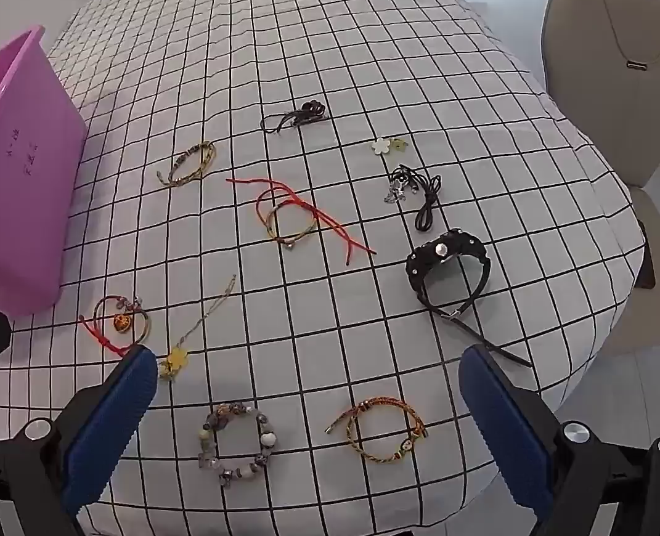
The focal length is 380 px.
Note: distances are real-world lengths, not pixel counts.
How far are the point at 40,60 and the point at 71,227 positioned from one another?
0.723 feet

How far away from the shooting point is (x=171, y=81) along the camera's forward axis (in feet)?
1.537

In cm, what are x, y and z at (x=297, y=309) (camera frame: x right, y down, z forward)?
(-2.7, 3.5, 31.9)

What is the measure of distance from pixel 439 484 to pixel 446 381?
0.085 m

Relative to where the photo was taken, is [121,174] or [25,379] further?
[121,174]

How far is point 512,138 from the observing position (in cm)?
37.3

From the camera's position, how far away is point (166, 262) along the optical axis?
1.144 ft

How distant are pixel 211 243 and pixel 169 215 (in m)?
0.066

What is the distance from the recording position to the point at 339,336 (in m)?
0.308

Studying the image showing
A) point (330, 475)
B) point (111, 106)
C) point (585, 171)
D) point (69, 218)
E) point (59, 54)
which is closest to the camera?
point (330, 475)

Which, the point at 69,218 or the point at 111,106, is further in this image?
the point at 111,106

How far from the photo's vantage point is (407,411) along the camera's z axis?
278mm

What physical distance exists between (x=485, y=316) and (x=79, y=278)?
41.3 cm

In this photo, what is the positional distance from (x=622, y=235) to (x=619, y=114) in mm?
395

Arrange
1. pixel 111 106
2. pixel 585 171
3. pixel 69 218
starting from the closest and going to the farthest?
1. pixel 585 171
2. pixel 69 218
3. pixel 111 106

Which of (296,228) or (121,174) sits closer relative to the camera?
(296,228)

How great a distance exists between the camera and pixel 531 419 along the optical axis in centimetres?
7.6

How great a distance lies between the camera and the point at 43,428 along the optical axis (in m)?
0.062

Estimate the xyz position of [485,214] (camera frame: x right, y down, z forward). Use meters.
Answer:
(0.149, -0.050, 0.340)

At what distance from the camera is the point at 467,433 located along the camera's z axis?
26.6 centimetres

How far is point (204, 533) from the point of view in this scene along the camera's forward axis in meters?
0.249

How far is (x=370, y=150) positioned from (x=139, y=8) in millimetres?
680

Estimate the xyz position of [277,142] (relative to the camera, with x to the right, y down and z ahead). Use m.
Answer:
(-0.057, -0.137, 0.395)
